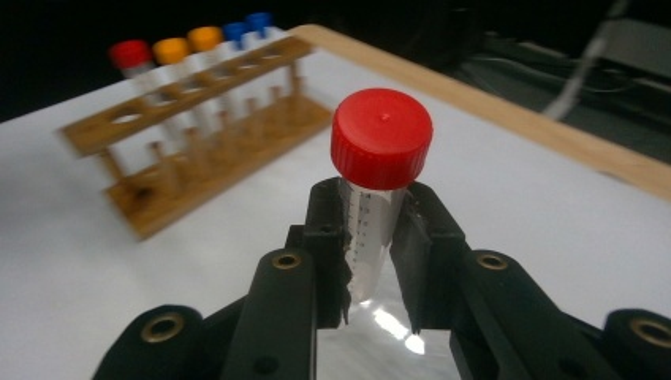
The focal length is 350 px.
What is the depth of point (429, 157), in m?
0.37
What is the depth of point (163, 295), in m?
0.26
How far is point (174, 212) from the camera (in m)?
0.30
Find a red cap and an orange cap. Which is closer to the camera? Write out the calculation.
Red cap: at (383, 130), depth ~ 5.7 cm
Orange cap: at (171, 49), depth ~ 26.5 cm
Comparison: 5.7 < 26.5
Closer: red cap
